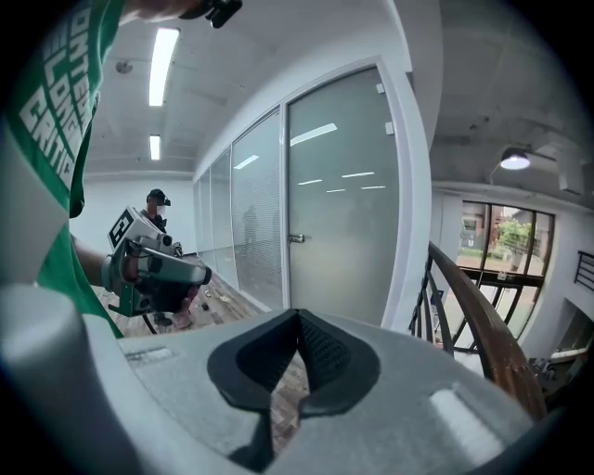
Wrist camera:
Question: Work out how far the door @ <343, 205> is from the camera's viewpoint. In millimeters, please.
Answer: 913 mm

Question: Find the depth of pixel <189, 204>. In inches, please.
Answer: 152.6 in

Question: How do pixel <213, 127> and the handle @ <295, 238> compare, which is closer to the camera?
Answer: The handle @ <295, 238>

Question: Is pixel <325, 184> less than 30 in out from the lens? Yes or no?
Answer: No

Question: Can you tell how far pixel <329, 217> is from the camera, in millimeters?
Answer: 992 mm

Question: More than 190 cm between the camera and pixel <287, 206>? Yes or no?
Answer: No

